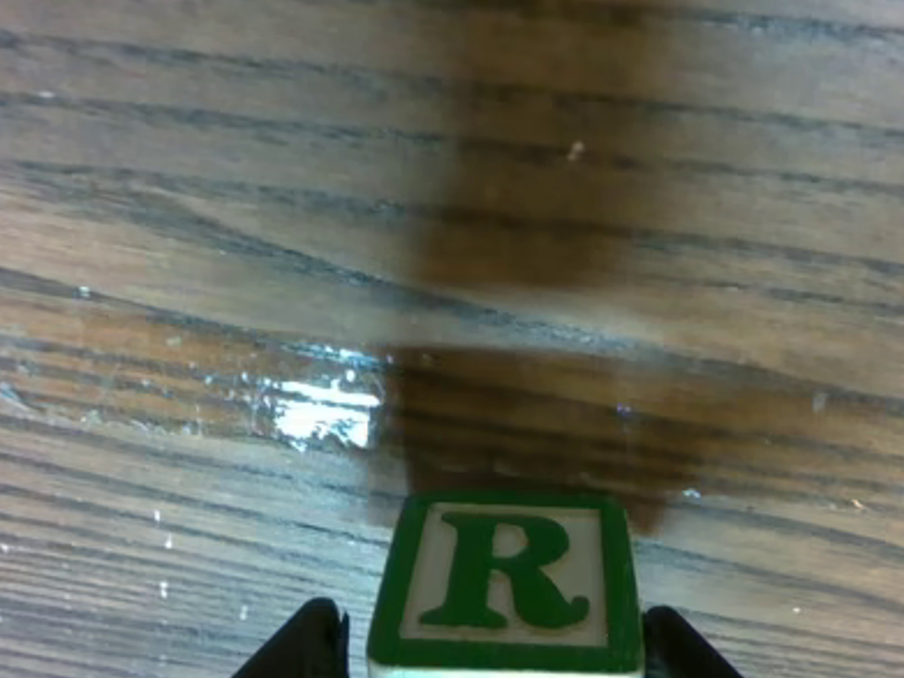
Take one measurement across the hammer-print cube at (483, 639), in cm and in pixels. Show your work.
Physical size: about 2.9 cm
Edges: (371, 639), (639, 639)
Size in the image = 639 - 371 = 268 px
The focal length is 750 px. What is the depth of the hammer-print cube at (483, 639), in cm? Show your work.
Depth = focal length * physical size / size in the image = 750 * 2.9 / 268 = 8.1 cm
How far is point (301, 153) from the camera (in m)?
0.082
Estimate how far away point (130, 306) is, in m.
0.093
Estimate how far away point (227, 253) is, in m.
0.088
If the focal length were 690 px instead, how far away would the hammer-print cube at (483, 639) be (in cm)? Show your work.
Depth = focal length * physical size / size in the image = 690 * 2.9 / 268 = 7.5 cm
